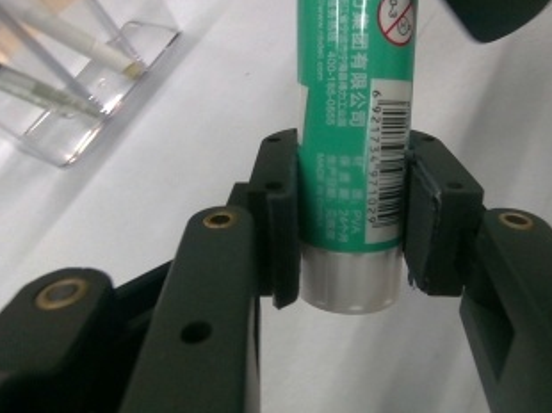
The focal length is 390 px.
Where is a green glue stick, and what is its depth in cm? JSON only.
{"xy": [355, 43], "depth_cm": 8.4}
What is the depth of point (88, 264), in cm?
19.5
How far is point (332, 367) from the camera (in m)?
0.15
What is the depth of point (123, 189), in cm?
21.5
